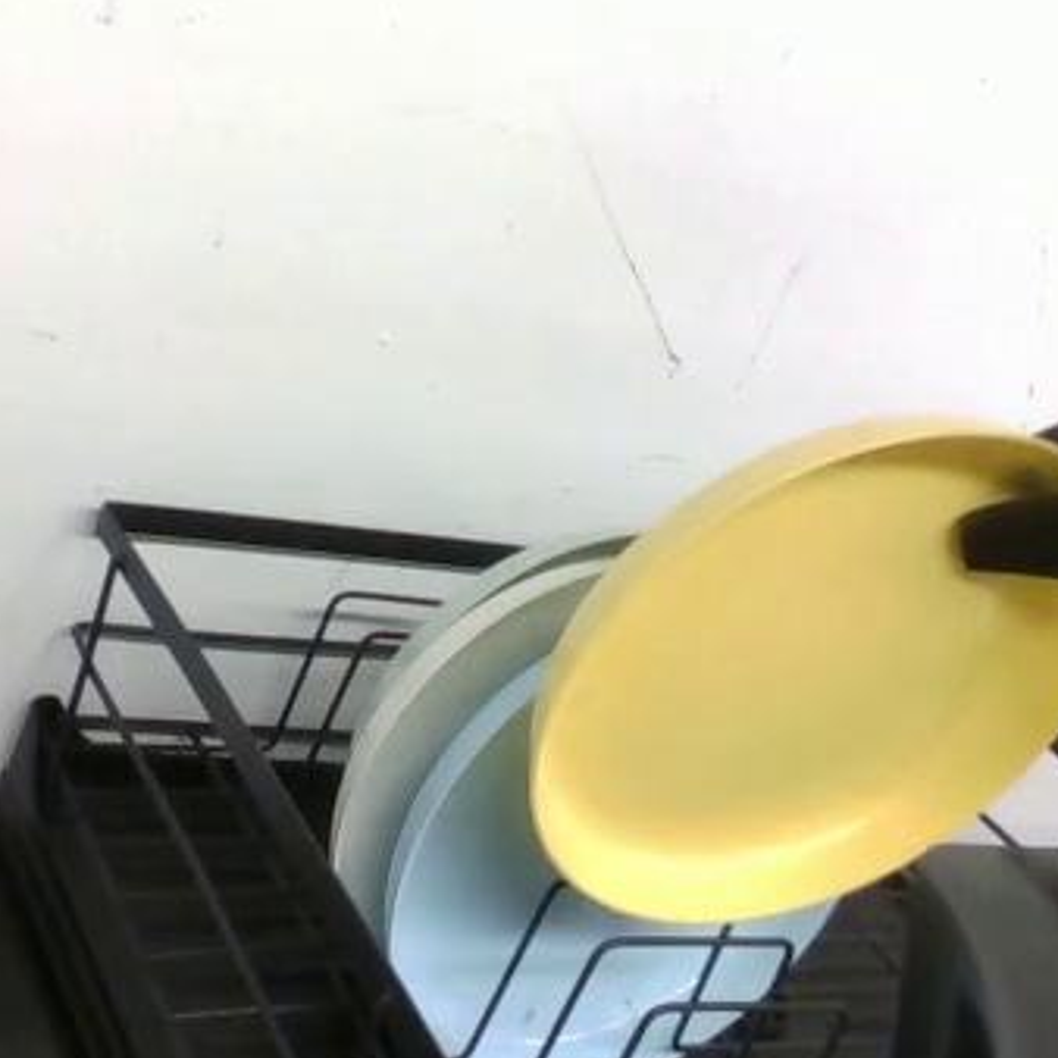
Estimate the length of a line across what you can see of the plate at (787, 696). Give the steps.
Actual size ≈ 15.8 cm
Edges: (532, 812), (1002, 576)
Size in the image = sqrt((1002 - 532)^2 + (812 - 576)^2) = 526 px
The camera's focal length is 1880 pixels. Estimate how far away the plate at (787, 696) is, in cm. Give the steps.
Distance = focal length * actual size / size in the image = 1880 * 15.8 / 526 = 56.5 cm
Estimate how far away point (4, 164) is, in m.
0.61
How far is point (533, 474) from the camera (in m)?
0.77
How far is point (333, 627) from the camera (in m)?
0.77
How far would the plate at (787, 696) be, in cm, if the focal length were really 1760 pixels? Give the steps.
Distance = focal length * actual size / size in the image = 1760 * 15.8 / 526 = 52.9 cm
